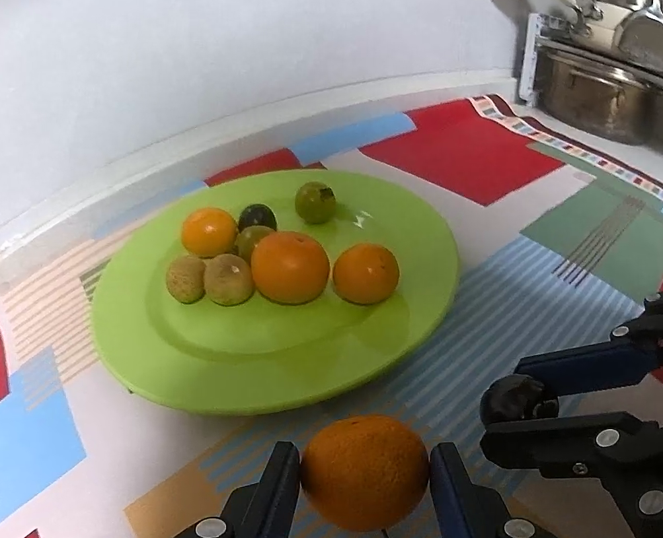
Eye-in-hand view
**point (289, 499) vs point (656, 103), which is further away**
point (656, 103)

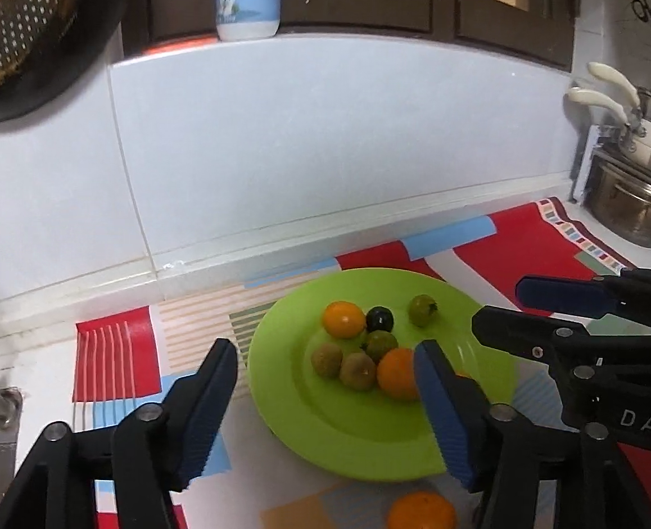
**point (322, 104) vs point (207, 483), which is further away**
point (322, 104)

